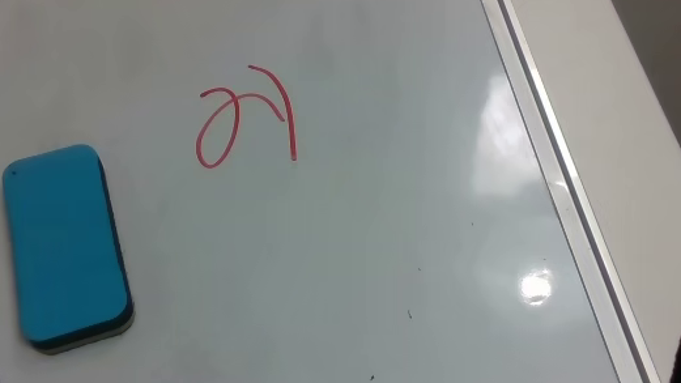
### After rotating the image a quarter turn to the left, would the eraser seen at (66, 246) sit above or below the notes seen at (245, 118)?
Below

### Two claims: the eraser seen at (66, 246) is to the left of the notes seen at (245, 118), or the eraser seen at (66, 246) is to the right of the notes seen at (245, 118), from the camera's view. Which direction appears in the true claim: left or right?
Left

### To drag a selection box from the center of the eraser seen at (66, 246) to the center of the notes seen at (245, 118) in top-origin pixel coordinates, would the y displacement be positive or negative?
Negative

